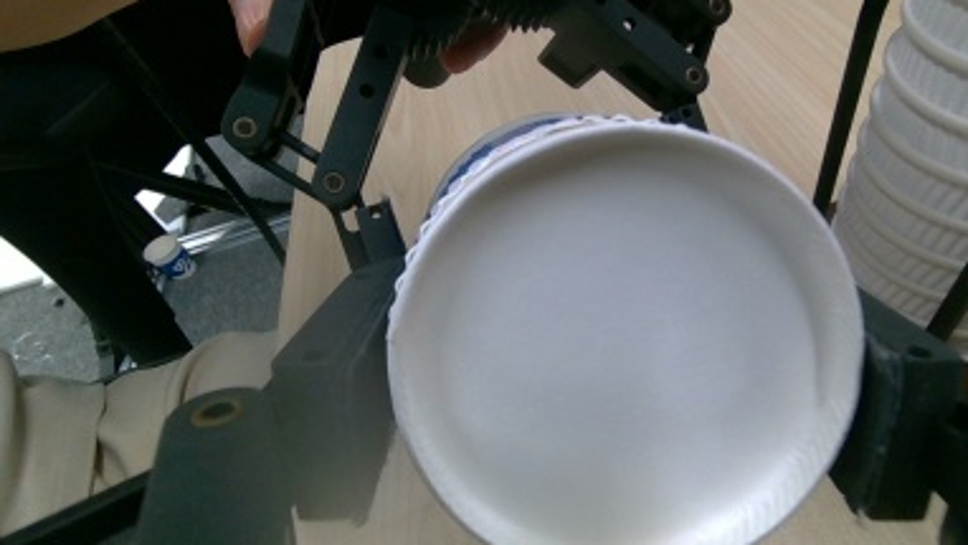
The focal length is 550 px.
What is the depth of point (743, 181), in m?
0.073
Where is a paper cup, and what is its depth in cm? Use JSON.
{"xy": [624, 320], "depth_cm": 7.7}
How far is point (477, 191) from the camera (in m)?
0.071
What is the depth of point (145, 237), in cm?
137.5
